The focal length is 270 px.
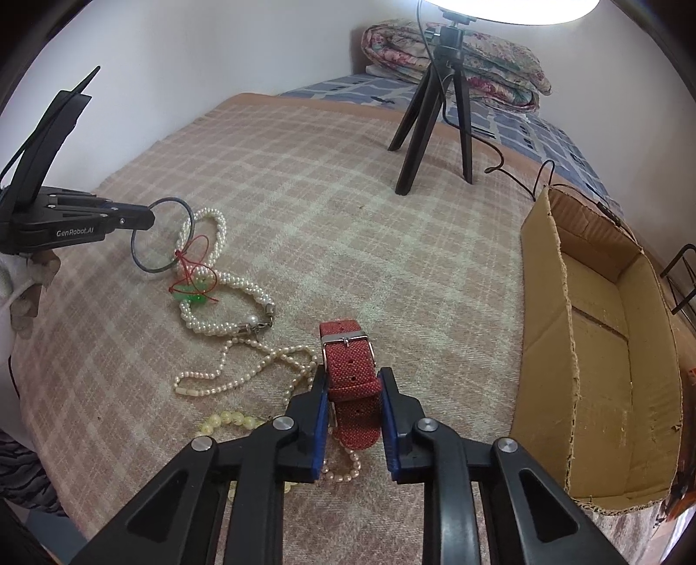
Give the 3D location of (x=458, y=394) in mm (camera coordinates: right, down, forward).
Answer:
(66, 56, 148)

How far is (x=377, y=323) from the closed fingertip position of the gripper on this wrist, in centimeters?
5.3

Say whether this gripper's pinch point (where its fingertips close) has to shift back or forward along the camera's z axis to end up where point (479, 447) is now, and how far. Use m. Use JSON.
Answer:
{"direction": "back", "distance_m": 0.061}

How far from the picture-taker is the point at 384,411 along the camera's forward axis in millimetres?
92

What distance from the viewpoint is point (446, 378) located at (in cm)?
15.4

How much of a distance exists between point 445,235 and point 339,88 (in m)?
0.732

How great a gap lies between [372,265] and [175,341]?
0.156m

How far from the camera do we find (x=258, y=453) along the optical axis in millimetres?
62

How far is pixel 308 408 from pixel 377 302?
0.109m

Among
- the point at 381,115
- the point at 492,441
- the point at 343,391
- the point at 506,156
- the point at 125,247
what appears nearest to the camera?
the point at 343,391

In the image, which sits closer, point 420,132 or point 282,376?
point 282,376

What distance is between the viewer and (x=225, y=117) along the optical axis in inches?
15.88

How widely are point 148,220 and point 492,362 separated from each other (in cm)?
30.5

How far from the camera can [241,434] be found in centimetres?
13.1

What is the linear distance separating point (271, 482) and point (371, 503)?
95 mm

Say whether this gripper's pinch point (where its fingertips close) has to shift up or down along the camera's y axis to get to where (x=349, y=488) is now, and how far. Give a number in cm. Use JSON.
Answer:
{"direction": "down", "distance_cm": 6.4}

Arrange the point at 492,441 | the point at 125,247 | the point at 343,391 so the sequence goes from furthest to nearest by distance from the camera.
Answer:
the point at 125,247
the point at 492,441
the point at 343,391

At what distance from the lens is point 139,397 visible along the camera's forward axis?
134mm

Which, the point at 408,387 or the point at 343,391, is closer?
the point at 343,391

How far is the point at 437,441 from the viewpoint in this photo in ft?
0.223

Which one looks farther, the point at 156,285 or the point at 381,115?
the point at 381,115

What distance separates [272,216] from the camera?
22.8 centimetres

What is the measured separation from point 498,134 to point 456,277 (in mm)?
573

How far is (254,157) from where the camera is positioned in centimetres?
29.5

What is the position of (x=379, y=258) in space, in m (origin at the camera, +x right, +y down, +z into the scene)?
(0.023, -0.034, 0.204)

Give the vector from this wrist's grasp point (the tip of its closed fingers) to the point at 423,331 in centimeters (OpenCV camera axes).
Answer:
(4.7, -1.7, 4.3)

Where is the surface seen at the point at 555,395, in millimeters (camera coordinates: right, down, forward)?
(102, 46, 98)
